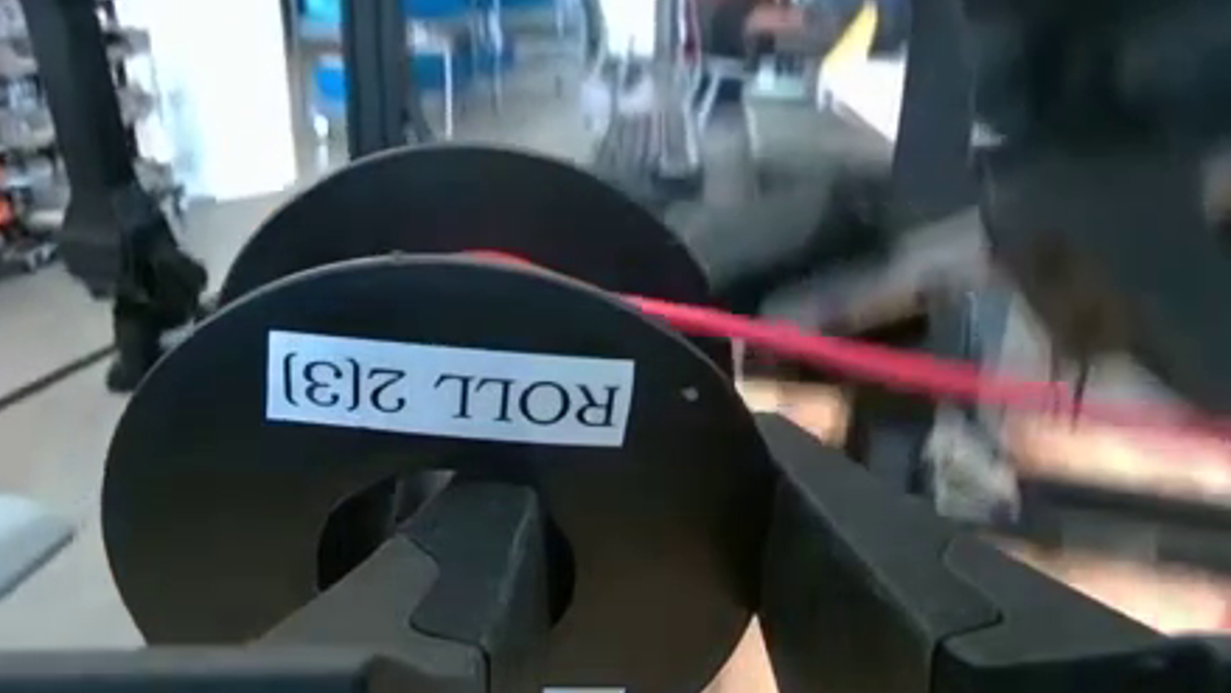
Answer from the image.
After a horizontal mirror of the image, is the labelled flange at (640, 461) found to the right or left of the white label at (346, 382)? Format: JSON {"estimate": "left"}
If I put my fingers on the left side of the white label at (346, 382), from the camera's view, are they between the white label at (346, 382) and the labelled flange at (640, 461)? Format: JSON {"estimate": "no"}
